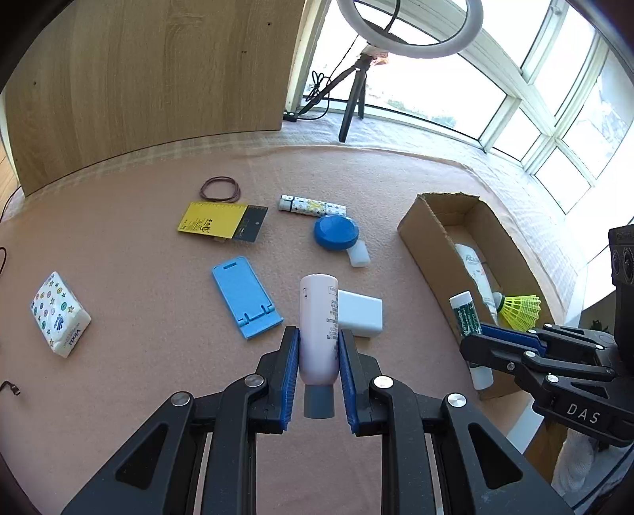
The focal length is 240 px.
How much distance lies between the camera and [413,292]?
264 millimetres

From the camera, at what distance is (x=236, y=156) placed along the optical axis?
0.320 m

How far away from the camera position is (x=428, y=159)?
0.492 metres

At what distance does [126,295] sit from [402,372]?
27.5 cm

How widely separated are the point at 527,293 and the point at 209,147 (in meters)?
0.546

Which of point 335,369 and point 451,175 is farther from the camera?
point 451,175

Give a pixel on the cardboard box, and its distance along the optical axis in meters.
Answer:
(428, 241), 0.260 meters

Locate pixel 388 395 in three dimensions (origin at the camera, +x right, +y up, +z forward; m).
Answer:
(0.023, -0.042, 0.072)

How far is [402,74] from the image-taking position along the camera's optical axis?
0.488 m

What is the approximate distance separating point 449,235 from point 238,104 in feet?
1.324

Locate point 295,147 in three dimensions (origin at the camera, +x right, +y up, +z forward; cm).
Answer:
(-3.8, 19.9, 36.1)

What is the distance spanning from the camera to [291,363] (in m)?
0.092

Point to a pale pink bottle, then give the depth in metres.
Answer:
[317, 309], 0.115 metres

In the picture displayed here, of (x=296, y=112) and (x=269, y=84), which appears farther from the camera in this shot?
(x=296, y=112)

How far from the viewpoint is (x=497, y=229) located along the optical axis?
0.308 meters

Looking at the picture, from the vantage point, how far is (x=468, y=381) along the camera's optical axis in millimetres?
218

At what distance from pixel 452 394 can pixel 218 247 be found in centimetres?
23.2

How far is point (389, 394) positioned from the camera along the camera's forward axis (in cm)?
7.2

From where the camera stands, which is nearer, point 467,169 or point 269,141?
point 269,141
